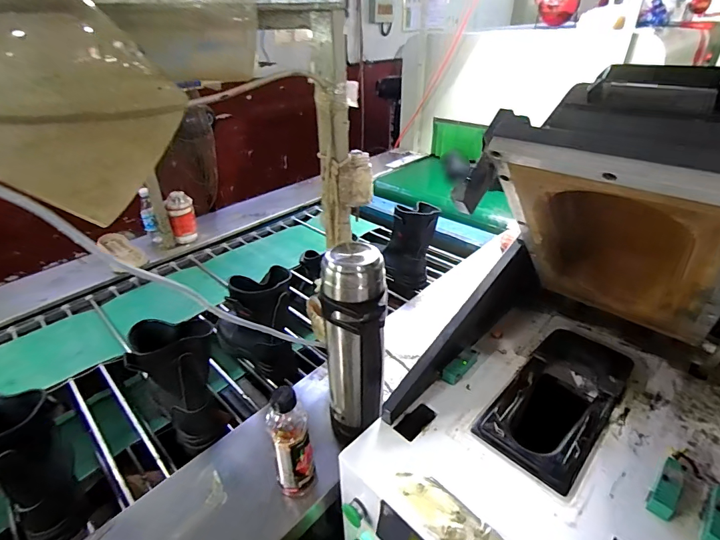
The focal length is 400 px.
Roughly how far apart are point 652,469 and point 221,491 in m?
0.68

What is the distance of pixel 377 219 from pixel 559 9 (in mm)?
1487

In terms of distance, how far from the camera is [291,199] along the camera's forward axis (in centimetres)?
189.7

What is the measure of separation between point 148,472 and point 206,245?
0.73 meters

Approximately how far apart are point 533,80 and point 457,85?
1.181 ft

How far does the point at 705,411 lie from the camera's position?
2.197 feet

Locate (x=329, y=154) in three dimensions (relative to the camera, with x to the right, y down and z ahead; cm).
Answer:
(-5.3, -19.5, 66.6)

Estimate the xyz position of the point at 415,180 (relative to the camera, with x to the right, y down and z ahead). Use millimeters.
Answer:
(296, -483, 2129)

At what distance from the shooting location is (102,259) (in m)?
1.21

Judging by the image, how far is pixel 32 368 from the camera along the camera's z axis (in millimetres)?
969

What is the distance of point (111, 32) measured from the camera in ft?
1.26

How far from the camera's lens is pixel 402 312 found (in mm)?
1134

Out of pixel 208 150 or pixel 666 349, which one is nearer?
pixel 666 349

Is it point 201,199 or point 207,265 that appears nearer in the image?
point 207,265

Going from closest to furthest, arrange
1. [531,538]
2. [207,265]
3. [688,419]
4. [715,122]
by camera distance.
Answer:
[715,122], [531,538], [688,419], [207,265]

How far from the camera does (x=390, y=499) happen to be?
55.7cm

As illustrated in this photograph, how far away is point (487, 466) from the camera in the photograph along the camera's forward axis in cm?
59.6

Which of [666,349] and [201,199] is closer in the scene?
[666,349]

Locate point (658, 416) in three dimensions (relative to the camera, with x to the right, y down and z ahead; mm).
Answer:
(486, 238, 660)

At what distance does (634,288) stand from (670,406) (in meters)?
0.21

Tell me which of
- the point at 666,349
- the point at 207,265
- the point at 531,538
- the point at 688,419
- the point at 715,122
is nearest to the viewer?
the point at 715,122

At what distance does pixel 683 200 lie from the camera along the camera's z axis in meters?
0.39

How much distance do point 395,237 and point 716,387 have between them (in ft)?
2.58
